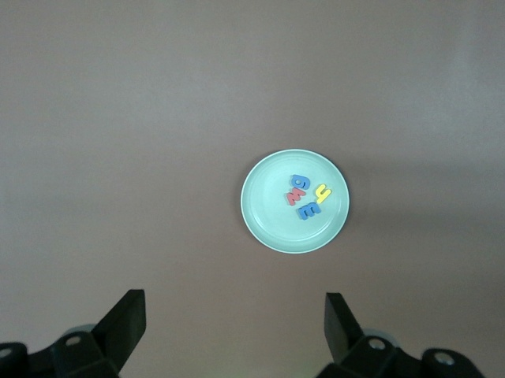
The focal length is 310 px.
Input: Are the gripper and the green plate @ column 265, row 216 aligned to within 2 cm?
Options: No | Yes
Output: No
Input: Along the approach axis, how far is the green plate @ column 265, row 216 ahead of the jaws?
Options: 44 cm | 72 cm
Output: 44 cm
